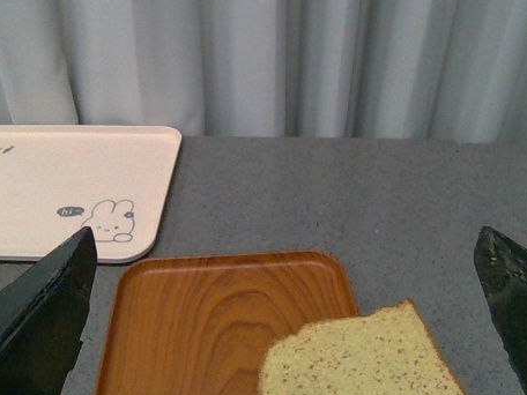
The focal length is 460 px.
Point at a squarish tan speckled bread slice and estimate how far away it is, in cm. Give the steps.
Position in the image: (361, 360)
Edges: (266, 352), (442, 352)
Size in pixels = 442 - 266 = 176 px
True size ≈ 13.3 cm
Depth = focal length · true size / size in pixels = 460 · 13.3 / 176 = 34.8 cm
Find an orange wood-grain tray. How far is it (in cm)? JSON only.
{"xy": [202, 326], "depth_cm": 40.2}
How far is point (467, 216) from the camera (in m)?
0.532
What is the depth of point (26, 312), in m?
0.073
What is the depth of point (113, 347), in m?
0.384
